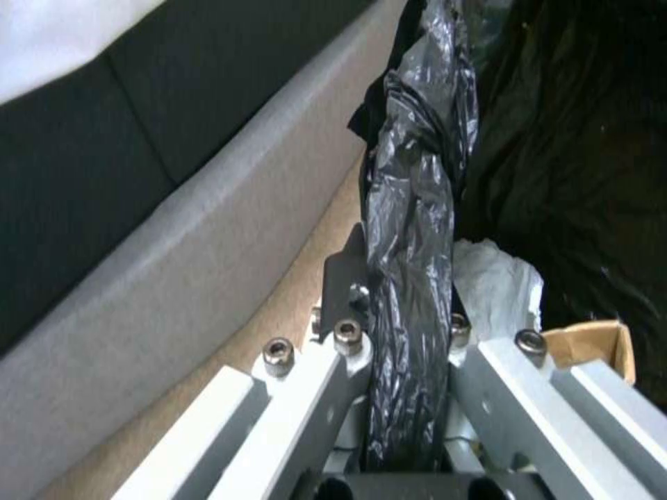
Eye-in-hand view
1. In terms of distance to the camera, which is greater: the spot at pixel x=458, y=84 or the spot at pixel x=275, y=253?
spot at pixel x=275, y=253
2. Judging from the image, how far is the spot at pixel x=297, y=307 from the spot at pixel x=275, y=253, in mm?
66
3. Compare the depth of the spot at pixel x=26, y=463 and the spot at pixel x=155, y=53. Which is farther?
spot at pixel x=26, y=463
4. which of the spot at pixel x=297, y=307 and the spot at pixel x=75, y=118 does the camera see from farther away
spot at pixel x=297, y=307
